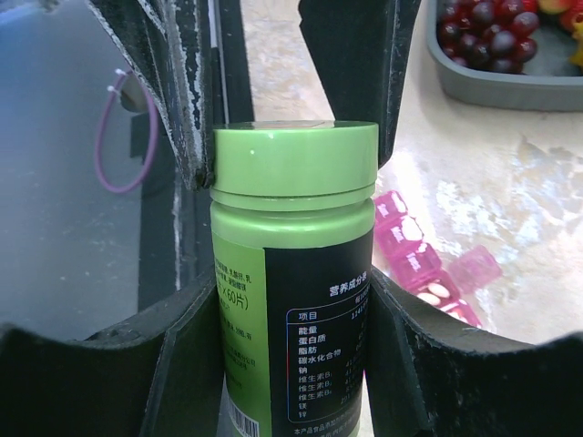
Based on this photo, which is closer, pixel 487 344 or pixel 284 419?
pixel 487 344

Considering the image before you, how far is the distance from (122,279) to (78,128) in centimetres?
25.0

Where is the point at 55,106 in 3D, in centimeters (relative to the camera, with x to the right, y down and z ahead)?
(-36.3, -17.5, 52.8)

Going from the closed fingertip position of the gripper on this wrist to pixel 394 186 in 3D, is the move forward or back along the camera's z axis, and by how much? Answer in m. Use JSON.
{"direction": "forward", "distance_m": 0.214}

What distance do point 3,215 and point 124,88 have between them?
235 mm

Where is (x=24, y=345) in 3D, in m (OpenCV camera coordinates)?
(-0.029, 0.013, 0.038)

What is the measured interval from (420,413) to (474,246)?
0.934 ft

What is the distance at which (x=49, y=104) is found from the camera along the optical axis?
21.01 inches

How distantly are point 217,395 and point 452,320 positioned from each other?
0.251ft

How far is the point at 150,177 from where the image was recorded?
0.434 m

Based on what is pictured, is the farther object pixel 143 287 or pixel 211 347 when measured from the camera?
pixel 143 287

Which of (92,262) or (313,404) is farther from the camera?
(92,262)

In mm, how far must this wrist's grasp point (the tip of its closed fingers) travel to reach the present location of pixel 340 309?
53

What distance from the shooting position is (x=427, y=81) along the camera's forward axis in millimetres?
397

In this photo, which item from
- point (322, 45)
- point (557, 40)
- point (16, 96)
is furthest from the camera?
point (16, 96)

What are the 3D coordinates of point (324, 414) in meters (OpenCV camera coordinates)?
(0.008, 0.057, 0.107)

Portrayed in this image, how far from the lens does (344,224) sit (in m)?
0.090

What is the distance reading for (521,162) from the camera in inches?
13.39

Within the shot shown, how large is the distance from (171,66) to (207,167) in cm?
2.4

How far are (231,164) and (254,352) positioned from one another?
2.07 inches

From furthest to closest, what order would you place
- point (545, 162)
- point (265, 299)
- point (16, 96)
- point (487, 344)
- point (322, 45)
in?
point (16, 96)
point (545, 162)
point (322, 45)
point (265, 299)
point (487, 344)

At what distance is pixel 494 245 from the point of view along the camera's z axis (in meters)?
0.320

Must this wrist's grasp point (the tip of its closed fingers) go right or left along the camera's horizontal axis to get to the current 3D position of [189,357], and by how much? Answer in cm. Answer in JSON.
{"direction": "left", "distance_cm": 2.4}

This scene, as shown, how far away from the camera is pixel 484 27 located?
1.095 feet

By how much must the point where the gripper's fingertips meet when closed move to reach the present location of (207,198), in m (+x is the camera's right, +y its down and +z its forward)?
(-0.102, -0.047, 0.257)

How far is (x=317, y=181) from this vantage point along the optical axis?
0.083 metres

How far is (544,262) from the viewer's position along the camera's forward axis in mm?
305
